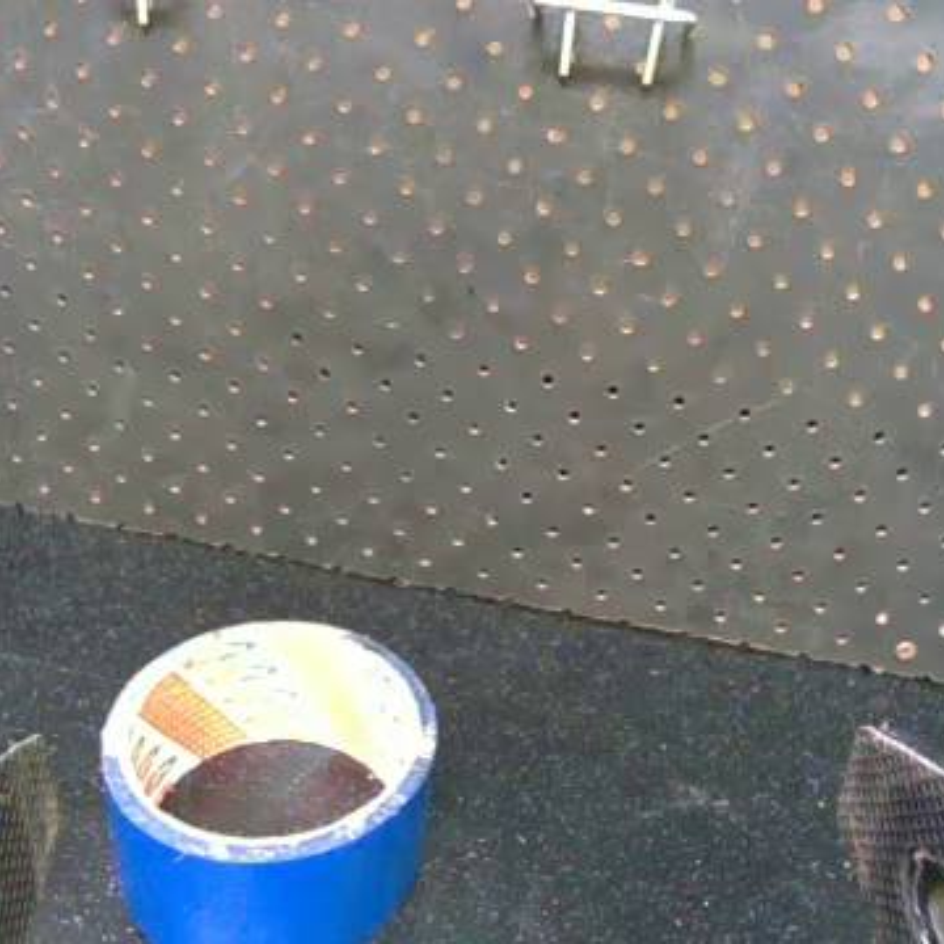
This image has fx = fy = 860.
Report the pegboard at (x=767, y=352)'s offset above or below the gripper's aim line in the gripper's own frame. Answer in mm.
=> It's 36 mm down.
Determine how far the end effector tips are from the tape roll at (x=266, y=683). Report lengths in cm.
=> Looks like 18.6 cm.
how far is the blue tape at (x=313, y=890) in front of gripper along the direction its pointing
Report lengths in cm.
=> The blue tape at (x=313, y=890) is 6.3 cm ahead.
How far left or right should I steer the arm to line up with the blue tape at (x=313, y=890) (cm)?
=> I'd say 3.5 cm to the left.
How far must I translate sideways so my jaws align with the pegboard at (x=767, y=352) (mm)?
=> 113 mm to the right, roughly.
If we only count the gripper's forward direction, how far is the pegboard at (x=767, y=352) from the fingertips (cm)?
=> About 23.3 cm along the axis.
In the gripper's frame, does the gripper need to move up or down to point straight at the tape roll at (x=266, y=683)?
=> Move the gripper down.
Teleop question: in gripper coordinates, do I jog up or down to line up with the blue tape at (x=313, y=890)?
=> Move the gripper down.
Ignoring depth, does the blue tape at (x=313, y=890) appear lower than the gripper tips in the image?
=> Yes.
